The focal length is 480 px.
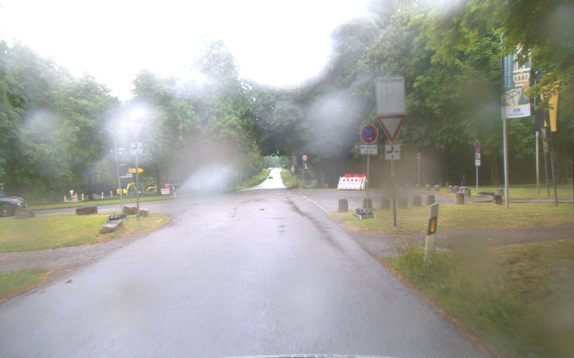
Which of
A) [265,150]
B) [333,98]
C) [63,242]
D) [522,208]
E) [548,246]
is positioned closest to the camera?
[548,246]

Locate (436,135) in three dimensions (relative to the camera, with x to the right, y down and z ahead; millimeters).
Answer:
(13683, -3668, 45451)

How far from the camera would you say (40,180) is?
41745 millimetres

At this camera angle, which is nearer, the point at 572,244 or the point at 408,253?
the point at 408,253

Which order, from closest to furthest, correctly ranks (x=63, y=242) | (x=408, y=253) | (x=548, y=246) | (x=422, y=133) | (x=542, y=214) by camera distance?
(x=408, y=253)
(x=548, y=246)
(x=63, y=242)
(x=542, y=214)
(x=422, y=133)

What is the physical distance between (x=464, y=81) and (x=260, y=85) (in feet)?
72.2

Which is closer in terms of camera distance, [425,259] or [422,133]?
[425,259]

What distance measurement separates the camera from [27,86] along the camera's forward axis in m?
42.8

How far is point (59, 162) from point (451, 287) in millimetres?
44476

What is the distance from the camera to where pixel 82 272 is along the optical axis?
27.2ft

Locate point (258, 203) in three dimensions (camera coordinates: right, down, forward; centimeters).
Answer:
(-170, 134, 2483)

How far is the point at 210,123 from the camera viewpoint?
169ft

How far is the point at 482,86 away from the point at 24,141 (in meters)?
36.7

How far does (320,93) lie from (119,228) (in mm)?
38895

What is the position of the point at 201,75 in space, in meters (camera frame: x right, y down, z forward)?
(-9.46, -10.03, 50.34)

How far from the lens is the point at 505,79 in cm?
1813

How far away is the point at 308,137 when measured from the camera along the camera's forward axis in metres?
49.8

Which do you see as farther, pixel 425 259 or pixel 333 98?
pixel 333 98

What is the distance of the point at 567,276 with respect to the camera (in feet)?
25.4

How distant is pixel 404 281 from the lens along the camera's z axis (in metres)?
6.91

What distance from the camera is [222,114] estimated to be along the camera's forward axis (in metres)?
58.5

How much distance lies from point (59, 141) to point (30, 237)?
31.5m

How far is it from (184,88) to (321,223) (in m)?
41.7
